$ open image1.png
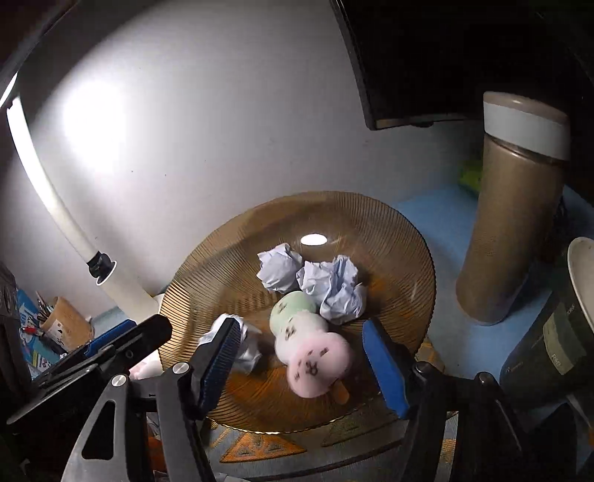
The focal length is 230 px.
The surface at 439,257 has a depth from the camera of 0.247 metres.
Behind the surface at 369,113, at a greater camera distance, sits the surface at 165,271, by 0.176 metres.
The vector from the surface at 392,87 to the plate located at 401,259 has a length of 0.158 metres.
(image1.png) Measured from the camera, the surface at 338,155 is 0.282 metres away.
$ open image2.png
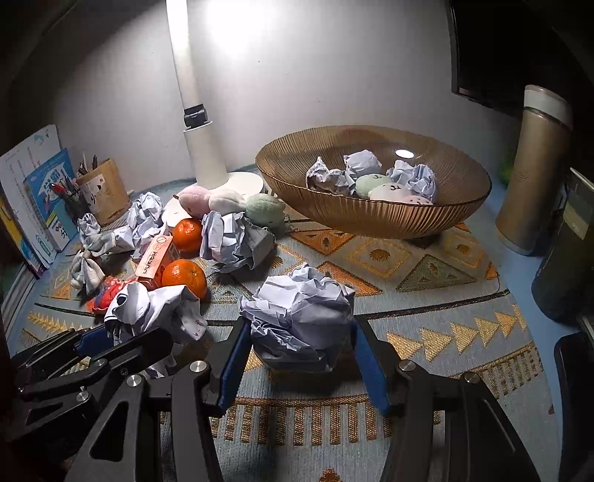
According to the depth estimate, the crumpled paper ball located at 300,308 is 0.103 metres from the camera.
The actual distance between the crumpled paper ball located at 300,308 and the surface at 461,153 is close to 0.305 metres.
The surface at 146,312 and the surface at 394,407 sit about 0.134 metres from each other.
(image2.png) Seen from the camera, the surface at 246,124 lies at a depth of 0.324 metres.
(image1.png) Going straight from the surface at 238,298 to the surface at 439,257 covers 0.259 metres.
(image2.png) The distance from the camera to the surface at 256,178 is 0.324 metres.
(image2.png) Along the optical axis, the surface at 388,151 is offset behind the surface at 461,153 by 0.099 metres.
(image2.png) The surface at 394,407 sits 0.060 metres from the camera.
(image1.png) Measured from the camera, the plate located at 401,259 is 0.201 metres away.
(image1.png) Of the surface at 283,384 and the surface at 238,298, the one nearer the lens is the surface at 283,384.
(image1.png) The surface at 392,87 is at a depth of 0.135 metres.
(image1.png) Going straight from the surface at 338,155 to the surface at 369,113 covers 0.127 metres.
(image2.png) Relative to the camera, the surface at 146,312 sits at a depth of 0.111 metres.
